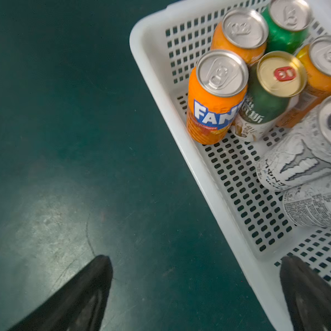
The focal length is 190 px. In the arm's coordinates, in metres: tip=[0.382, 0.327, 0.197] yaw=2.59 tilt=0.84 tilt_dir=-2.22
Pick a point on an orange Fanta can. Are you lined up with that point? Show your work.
Orange Fanta can: pixel (214, 108)
Going straight down, the gripper lands at: (179, 250)
Offset right in the image ≈ 0.030 m
Offset up in the image ≈ 0.137 m
Image right, in the arm's axes = (cos(yaw), sin(yaw)) = (cos(2.59), sin(2.59)) = (-0.852, 0.524)
Image up, in the arm's axes = (-sin(yaw), cos(yaw)) = (-0.524, -0.852)
Move = offset right × image right + offset up × image up = 0.030 × (-0.852, 0.524) + 0.137 × (-0.524, -0.852) = (-0.097, -0.101) m
Goal = tip + move = (0.382, 0.327) + (-0.097, -0.101) = (0.285, 0.226) m
Length of the move = √((-0.097)² + (-0.101)²) = 0.140 m
Lined up (within 0.02 m)? 0.140 ≥ 0.02, so no
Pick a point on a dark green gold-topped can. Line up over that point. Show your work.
Dark green gold-topped can: pixel (281, 74)
Going straight down, the gripper lands at: (179, 250)
Offset right in the image ≈ 0.105 m
Offset up in the image ≈ 0.177 m
Image right, in the arm's axes = (cos(yaw), sin(yaw)) = (cos(2.59), sin(2.59)) = (-0.852, 0.524)
Image up, in the arm's axes = (-sin(yaw), cos(yaw)) = (-0.524, -0.852)
Move = offset right × image right + offset up × image up = 0.105 × (-0.852, 0.524) + 0.177 × (-0.524, -0.852) = (-0.182, -0.096) m
Goal = tip + move = (0.382, 0.327) + (-0.182, -0.096) = (0.200, 0.231) m
Length of the move = √((-0.182)² + (-0.096)²) = 0.206 m
Lined up to begin with (within 0.02 m)? 0.206 ≥ 0.02, so no
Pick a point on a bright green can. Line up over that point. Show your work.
Bright green can: pixel (286, 31)
Going straight down, the gripper lands at: (179, 250)
Offset right in the image ≈ 0.122 m
Offset up in the image ≈ 0.243 m
Image right, in the arm's axes = (cos(yaw), sin(yaw)) = (cos(2.59), sin(2.59)) = (-0.852, 0.524)
Image up, in the arm's axes = (-sin(yaw), cos(yaw)) = (-0.524, -0.852)
Move = offset right × image right + offset up × image up = 0.122 × (-0.852, 0.524) + 0.243 × (-0.524, -0.852) = (-0.231, -0.143) m
Goal = tip + move = (0.382, 0.327) + (-0.231, -0.143) = (0.151, 0.184) m
Length of the move = √((-0.231)² + (-0.143)²) = 0.272 m
Lined up to begin with (within 0.02 m)? 0.272 ≥ 0.02, so no
